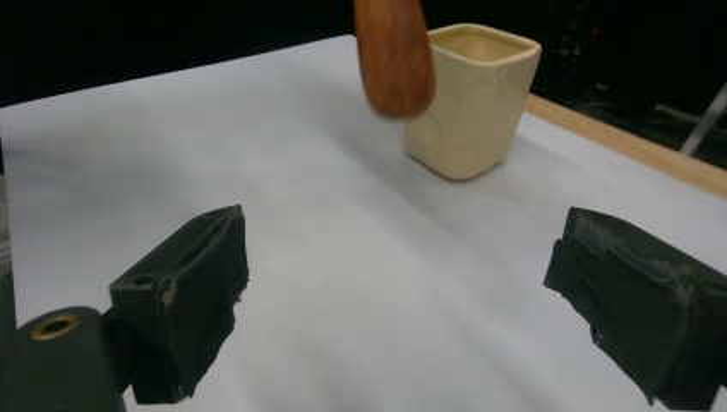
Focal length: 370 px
Could you estimate how far the point at (549, 315) is from the camera in inches? Return JSON.
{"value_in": 9.3}
How far back from the lens is the point at (662, 71) in inches? Return JSON.
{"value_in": 56.3}
For the point at (489, 71) and the point at (184, 167), whose distance to the camera is larger? Return JSON.
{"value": "point at (184, 167)"}
What's the z-distance of the point at (467, 272) from the camera in inches? Return JSON.
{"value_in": 10.3}
How much is the distance from the point at (489, 71) to the point at (467, 272) in inches? Return JSON.
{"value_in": 5.7}
Tell me how far it is between the point at (268, 275) and the point at (549, 315). Answer in inches. Return JSON.
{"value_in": 7.3}
